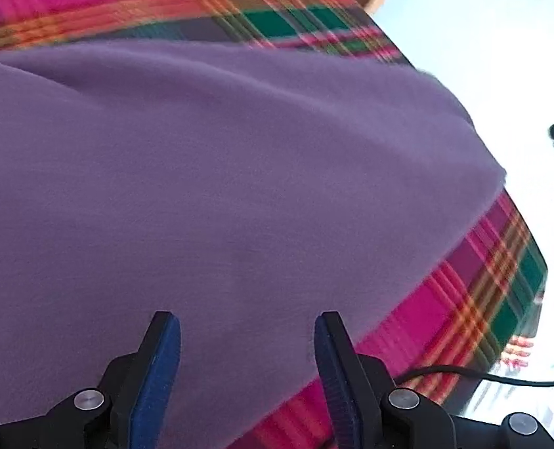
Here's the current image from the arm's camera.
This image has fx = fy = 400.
**Pixel 259,307 is less than 7 cm from camera, true? Answer yes or no.**
no

**How far is pixel 249,366 located from pixel 330,238? Answer in centimeters.**
I'd say 7.6 cm.

**Can you tell how far pixel 377,320 is from the camera? Answer in centimeters.**
It's 19.6 cm away.

**how much deeper in the frame is pixel 281,74 than pixel 330,238
Answer in centimeters.**
It's 3.1 cm deeper.

**Please report the distance between the lens and pixel 278,343. Answer in centimeters.**
Approximately 15.8 cm.

**Estimate how far from the lens pixel 491,203 is. Answer in centimeters.**
Around 30.0 cm.

**Estimate how far from the lens pixel 249,366 is. Answer in centimeters.**
Roughly 14.9 cm.

**How far is pixel 281,74 away from pixel 491,203? Answer in centimeters.**
Straight line: 20.2 cm.

